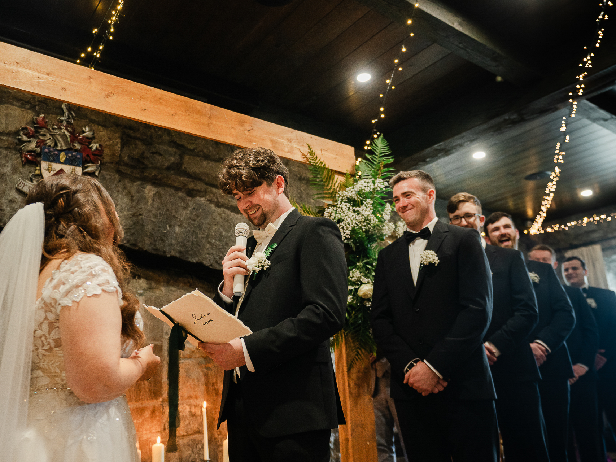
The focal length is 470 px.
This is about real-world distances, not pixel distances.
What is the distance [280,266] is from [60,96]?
69.4 inches

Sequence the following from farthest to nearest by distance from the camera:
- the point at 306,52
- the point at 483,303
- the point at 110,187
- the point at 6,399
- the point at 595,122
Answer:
the point at 595,122 → the point at 306,52 → the point at 110,187 → the point at 483,303 → the point at 6,399

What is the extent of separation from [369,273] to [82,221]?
1905 millimetres

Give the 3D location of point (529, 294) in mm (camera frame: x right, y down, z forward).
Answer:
(1339, 383, 2886)

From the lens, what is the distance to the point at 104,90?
9.03 ft

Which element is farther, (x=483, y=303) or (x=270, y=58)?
(x=270, y=58)

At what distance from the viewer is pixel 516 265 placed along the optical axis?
298cm

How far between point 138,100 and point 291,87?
83.7 inches

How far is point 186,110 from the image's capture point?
3.02 meters

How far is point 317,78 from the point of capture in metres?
4.55

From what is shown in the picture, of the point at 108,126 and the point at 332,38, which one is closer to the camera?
the point at 108,126

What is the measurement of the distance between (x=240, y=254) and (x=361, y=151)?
161 inches

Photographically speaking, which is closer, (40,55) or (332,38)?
(40,55)

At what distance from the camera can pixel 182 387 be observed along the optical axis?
2.80 meters

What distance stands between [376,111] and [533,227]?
3.07 meters

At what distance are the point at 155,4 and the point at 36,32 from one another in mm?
981

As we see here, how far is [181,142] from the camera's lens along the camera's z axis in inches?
119

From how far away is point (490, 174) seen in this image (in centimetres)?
690

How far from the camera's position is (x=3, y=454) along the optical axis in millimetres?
1260

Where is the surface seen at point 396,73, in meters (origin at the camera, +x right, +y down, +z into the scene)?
(0.85, -1.52, 4.56)

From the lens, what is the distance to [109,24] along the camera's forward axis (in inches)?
148

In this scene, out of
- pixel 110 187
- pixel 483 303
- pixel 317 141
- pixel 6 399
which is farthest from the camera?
pixel 317 141

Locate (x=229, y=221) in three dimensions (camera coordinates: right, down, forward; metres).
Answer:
(-0.52, -0.06, 3.13)
